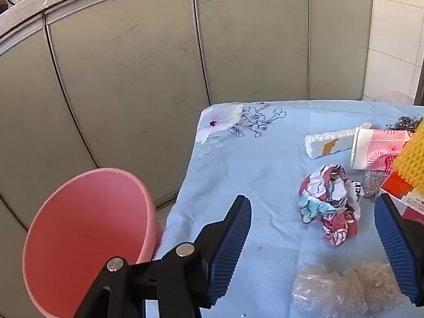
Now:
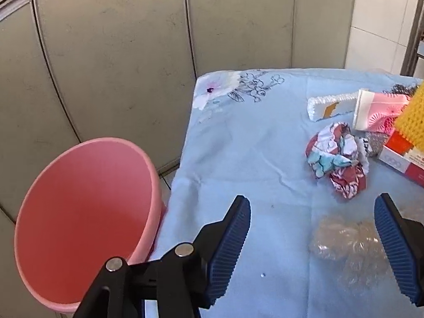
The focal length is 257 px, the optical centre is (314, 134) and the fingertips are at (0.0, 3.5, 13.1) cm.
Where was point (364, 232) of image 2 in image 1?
[342, 284]
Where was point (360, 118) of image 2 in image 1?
[358, 157]
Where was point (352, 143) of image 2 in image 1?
[341, 188]
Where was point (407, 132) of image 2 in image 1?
[406, 173]
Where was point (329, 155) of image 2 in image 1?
[317, 200]
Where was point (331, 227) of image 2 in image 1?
[309, 278]
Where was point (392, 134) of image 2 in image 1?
[391, 173]
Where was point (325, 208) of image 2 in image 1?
[313, 253]
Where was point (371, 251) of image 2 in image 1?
[347, 305]
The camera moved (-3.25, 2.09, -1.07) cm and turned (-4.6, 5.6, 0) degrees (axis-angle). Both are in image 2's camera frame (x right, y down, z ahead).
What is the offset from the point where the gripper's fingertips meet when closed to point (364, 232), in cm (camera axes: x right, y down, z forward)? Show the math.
Match in image 1: (342, 284)
Lens distortion: significant, but it mostly cancels in the depth
Corrected for the turn = (342, 284) rotated by (4.6, -5.6, 0) degrees = (316, 257)
Shift in x = 316 − 364 = -48 px
Pixels from centre = 316 − 314 = 2 px
Depth = (focal length × move right − pixels from centre × move ahead) ÷ shift = (257 × (-3.25) − 2 × (-1.07)) ÷ (-48) = (-835.25 − (-2.14)) ÷ (-48) = -833.11 ÷ (-48) = 17.4 cm
Right of the camera ≈ 3.6 cm
Down from the camera ≈ 7.0 cm
Offset = (right, down, depth) − fingertips = (3.6, 7.0, 17.4) − (0.0, 3.5, 13.1) = (3.6, 3.5, 4.3) cm
Between the fingers? no
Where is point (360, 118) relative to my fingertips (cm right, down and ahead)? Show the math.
Match in image 1: (358, 157)
Lens distortion: small
Corrected for the turn = (358, 157) rotated by (4.6, -5.6, 0) degrees = (332, 136)
Shift in x = 332 − 360 = -28 px
Pixels from centre = 332 − 314 = 18 px
Depth = (focal length × move right − pixels from centre × move ahead) ÷ shift = (257 × (-3.25) − 18 × (-1.07)) ÷ (-28) = (-835.25 − (-19.26)) ÷ (-28) = -815.99 ÷ (-28) = 29.1 cm
Right of the camera = (x − centre x) × depth ÷ focal length = (360 − 314) × 29.1 ÷ 257 = 5.2 cm
Down from the camera = (y − centre y) × depth ÷ focal length = (118 − 134) × 29.1 ÷ 257 = -1.8 cm
Offset = (right, down, depth) − fingertips = (5.2, -1.8, 29.1) − (0.0, 3.5, 13.1) = (5.2, -5.3, 16.0) cm
Between the fingers? no
